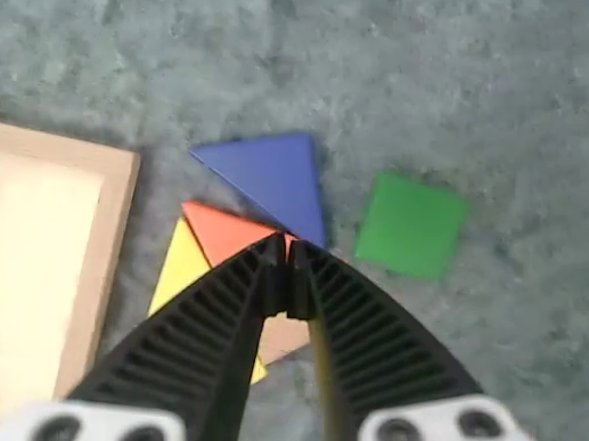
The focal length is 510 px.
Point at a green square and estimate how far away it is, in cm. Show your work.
Position in the image: (410, 223)
Edge pixels: (365, 212), (456, 242)
Size in the image = sqrt((456 - 365)**2 + (242 - 212)**2) = 96 px
Physical size ~ 3.7 cm
Distance from the camera = focal length * physical size / size in the image = 510 * 3.7 / 96 = 19.7 cm
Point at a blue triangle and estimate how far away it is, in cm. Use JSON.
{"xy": [273, 180], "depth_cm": 19.1}
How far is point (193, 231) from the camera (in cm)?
19.2
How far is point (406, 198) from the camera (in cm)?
19.5
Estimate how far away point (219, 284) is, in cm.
10.4
